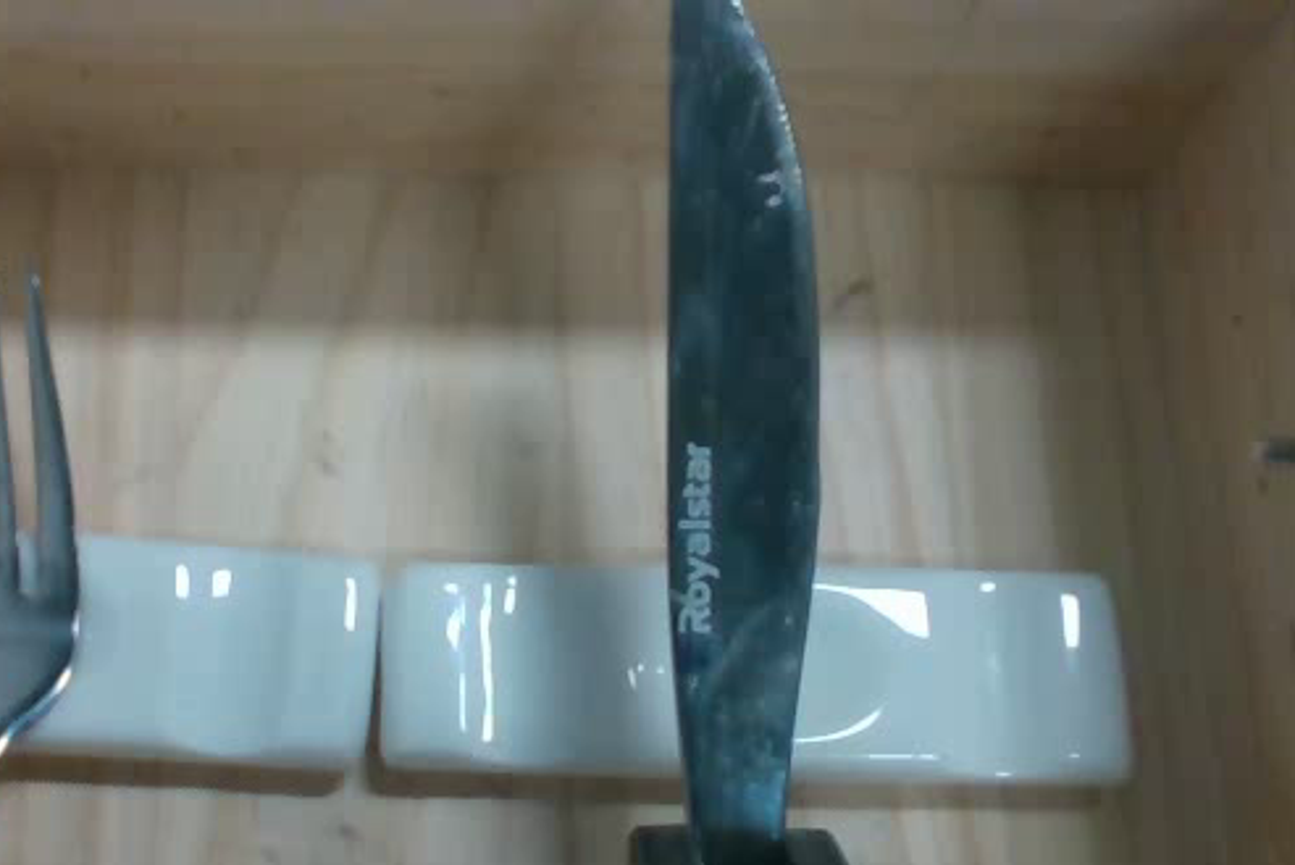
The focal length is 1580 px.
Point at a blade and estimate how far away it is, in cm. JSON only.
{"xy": [742, 243], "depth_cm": 17.4}
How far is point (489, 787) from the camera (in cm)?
24.8
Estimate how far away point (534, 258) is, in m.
0.275
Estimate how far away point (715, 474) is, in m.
0.176
